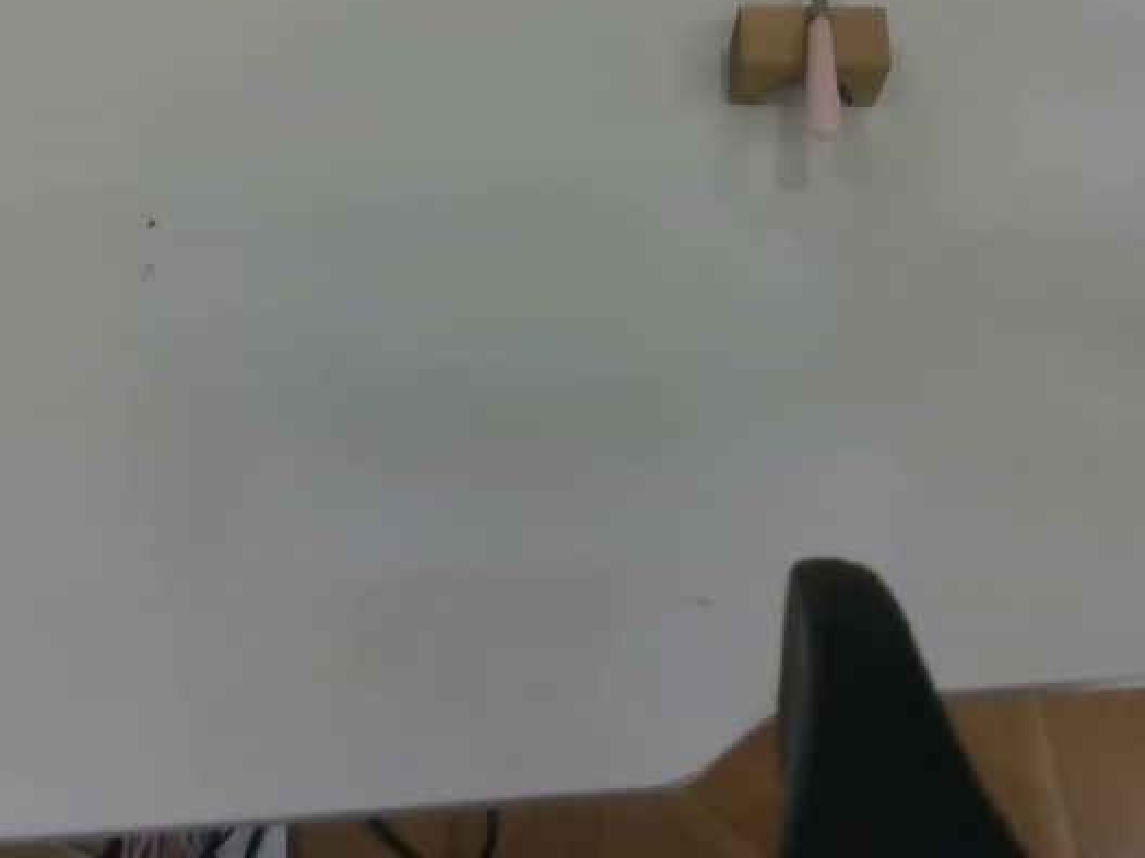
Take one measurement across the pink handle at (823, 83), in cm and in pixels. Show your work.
Real size ≈ 4.4 cm
Edges: (823, 18), (823, 134)
Size in the image = 134 − 18 = 116 px
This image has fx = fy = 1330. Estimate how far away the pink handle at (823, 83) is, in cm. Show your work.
Depth = focal length × real size / size in the image = 1330 × 4.4 / 116 = 50.4 cm
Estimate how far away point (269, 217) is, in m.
0.529
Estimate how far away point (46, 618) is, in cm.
46.2
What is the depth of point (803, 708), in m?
0.109
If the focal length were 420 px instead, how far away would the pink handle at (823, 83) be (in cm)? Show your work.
Depth = focal length × real size / size in the image = 420 × 4.4 / 116 = 15.9 cm
